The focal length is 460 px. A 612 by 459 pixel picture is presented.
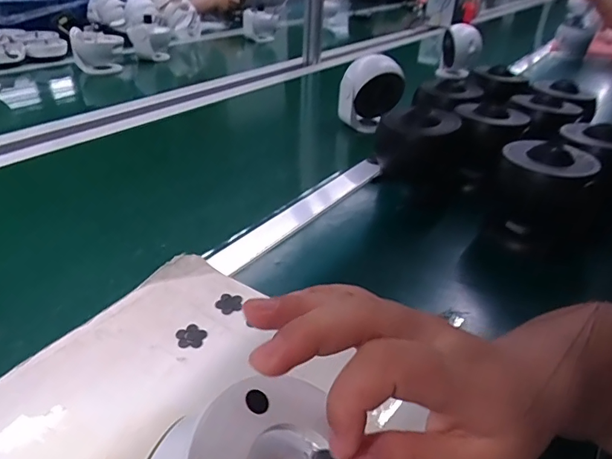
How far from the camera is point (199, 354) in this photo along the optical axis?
1.281 ft

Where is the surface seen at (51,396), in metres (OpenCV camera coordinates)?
(-0.192, 0.126, 0.344)

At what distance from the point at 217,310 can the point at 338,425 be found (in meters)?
0.299

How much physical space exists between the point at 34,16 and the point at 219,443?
71.66 inches

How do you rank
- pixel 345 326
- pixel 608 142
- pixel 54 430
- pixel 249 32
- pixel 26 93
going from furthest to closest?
pixel 249 32, pixel 26 93, pixel 608 142, pixel 54 430, pixel 345 326

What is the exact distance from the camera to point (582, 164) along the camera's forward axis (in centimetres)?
49.9

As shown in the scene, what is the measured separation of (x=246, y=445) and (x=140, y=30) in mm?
1344

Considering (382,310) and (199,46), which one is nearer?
(382,310)

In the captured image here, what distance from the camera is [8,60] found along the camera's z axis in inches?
46.25

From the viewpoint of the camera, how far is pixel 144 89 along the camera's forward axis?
1362 mm

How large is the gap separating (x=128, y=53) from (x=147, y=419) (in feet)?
4.087

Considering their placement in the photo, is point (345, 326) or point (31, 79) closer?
point (345, 326)

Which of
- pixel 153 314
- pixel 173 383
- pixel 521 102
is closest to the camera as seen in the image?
pixel 173 383

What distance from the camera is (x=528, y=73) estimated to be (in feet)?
4.453

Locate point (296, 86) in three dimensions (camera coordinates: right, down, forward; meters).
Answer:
(-0.028, -0.445, 1.426)

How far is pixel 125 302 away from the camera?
1.431 ft

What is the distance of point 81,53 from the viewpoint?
1175mm

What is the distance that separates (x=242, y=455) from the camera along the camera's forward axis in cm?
17.0

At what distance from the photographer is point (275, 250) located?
527mm

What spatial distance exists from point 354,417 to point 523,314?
19.20 inches

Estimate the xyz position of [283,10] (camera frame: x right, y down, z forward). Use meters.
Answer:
(-0.083, -0.795, 1.662)

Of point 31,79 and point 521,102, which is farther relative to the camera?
point 31,79

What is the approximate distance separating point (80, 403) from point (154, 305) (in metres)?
0.111
